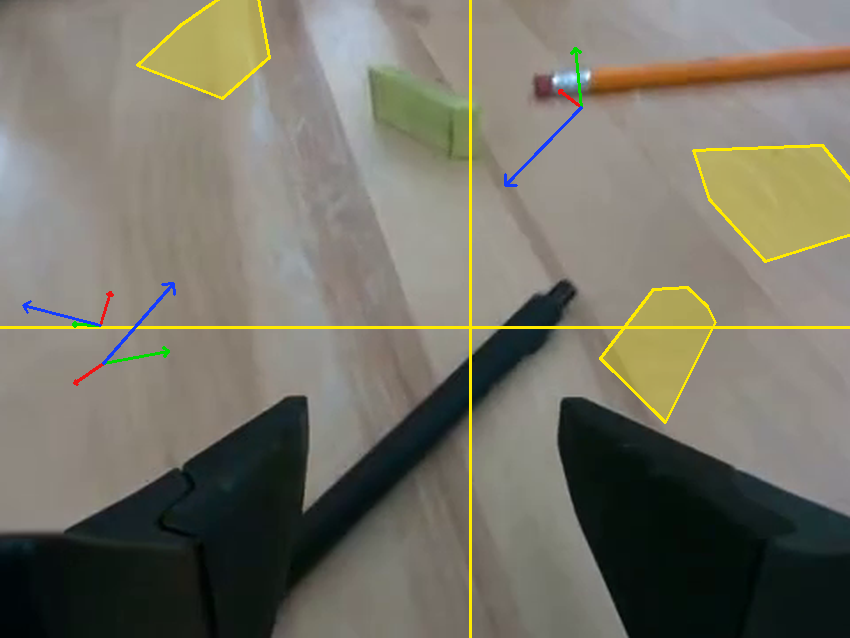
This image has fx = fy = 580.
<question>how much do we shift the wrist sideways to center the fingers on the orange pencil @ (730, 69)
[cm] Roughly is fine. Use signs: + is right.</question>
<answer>12</answer>
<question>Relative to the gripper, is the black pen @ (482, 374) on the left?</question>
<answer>No</answer>
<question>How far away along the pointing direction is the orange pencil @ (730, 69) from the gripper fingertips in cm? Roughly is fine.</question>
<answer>13</answer>
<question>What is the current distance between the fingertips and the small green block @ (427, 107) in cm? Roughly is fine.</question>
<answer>13</answer>
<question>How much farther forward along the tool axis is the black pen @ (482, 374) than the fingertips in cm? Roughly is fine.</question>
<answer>3</answer>
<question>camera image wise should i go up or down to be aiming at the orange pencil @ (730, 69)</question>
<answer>up</answer>
